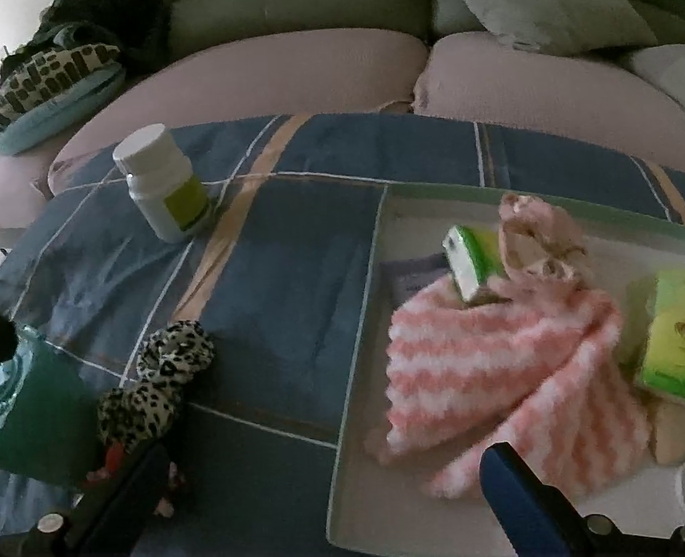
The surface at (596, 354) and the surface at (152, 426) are 224 millimeters apart.
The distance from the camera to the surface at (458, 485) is 146 millimeters.
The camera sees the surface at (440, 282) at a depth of 207 millimeters.
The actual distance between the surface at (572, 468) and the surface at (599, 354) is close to 59 millimeters.
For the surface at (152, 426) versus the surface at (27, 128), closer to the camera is the surface at (152, 426).
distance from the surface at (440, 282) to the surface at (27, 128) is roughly 1030 millimeters
